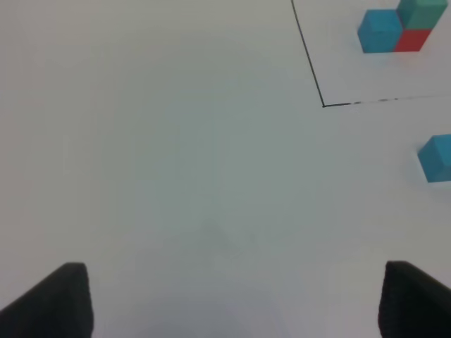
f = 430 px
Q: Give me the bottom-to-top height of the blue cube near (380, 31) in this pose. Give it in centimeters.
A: 3.9 cm
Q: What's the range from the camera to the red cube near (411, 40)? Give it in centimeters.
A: 56.8 cm
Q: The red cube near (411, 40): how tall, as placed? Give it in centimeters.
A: 3.4 cm
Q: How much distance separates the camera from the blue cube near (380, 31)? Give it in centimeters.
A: 55.2 cm
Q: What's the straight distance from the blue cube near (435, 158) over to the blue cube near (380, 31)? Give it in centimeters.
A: 18.6 cm
